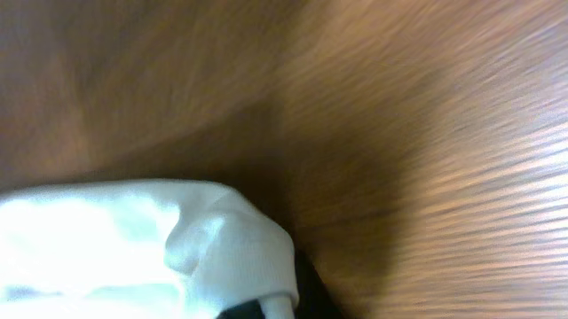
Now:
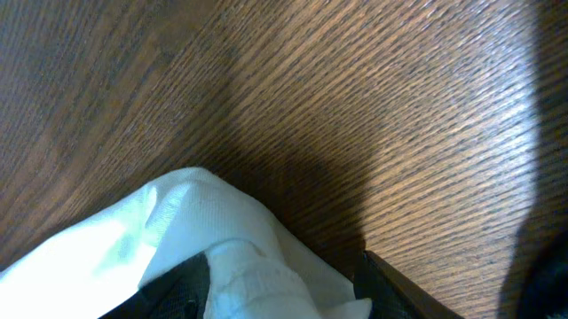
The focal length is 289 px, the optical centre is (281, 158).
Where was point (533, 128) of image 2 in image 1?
out of view
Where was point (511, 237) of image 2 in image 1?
out of view
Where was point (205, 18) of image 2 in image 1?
out of view
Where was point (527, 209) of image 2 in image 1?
out of view
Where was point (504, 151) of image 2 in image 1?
out of view
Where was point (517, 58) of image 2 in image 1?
out of view
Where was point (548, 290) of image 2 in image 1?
out of view
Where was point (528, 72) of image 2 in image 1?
out of view
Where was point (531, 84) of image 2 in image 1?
out of view
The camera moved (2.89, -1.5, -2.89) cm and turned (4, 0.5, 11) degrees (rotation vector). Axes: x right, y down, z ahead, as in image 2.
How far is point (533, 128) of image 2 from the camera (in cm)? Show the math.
Match in image 1: out of view, so can't triangulate
Depth: about 6.9 cm
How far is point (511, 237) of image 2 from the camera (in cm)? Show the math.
Match in image 1: out of view, so can't triangulate
Depth: about 8.1 cm
